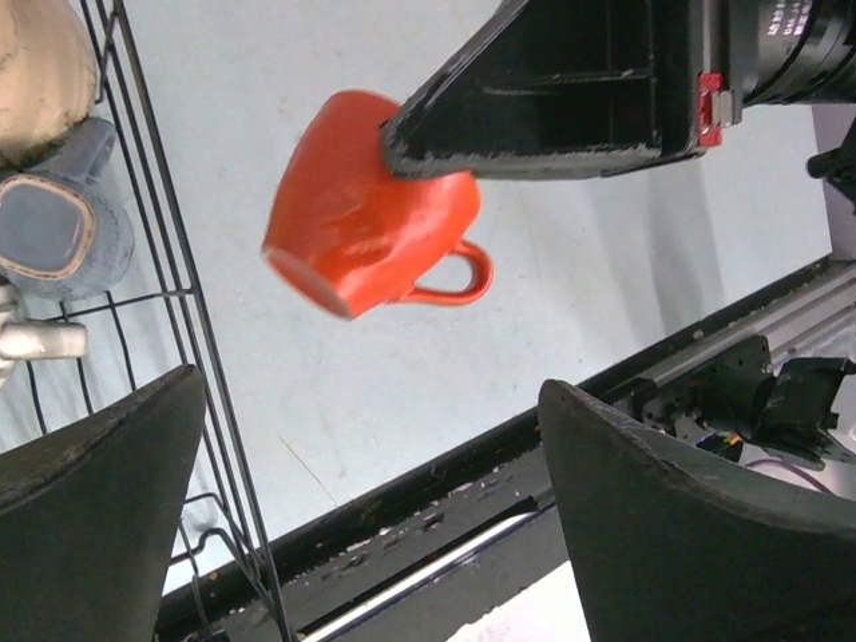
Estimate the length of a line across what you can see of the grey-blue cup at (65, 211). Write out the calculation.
Real size ≈ 7.1 cm
Edge pixels: (32, 167), (117, 282)
Apparent size = √((117 - 32)² + (282 - 167)²) = 143 px
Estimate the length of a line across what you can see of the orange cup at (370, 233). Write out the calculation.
Real size ≈ 5.0 cm
Edge pixels: (309, 299), (421, 180)
Apparent size = √((421 - 309)² + (299 - 180)²) = 163 px
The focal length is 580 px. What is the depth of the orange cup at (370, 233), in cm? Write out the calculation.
Depth = focal length · real size / apparent size = 580 · 5.0 / 163 = 17.8 cm
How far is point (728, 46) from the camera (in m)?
0.16
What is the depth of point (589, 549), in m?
0.12
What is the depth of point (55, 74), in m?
0.26
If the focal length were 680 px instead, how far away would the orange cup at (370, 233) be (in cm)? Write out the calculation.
Depth = focal length · real size / apparent size = 680 · 5.0 / 163 = 20.9 cm
